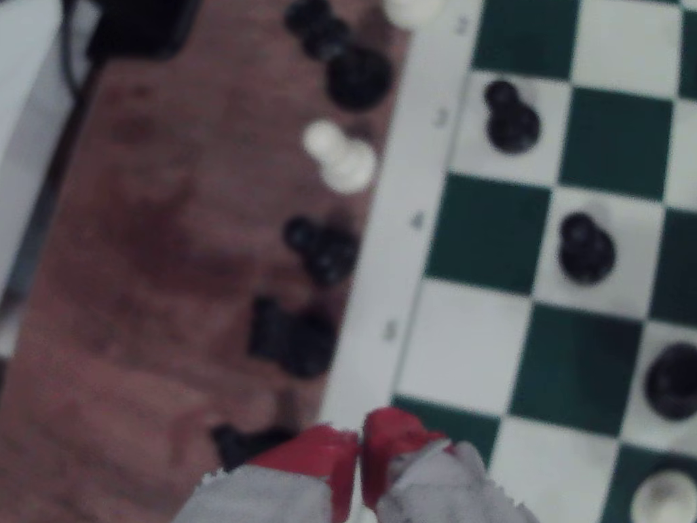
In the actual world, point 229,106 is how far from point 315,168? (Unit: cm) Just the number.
4.6
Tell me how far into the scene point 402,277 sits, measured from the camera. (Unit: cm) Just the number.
27.0
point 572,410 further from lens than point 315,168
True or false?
False.
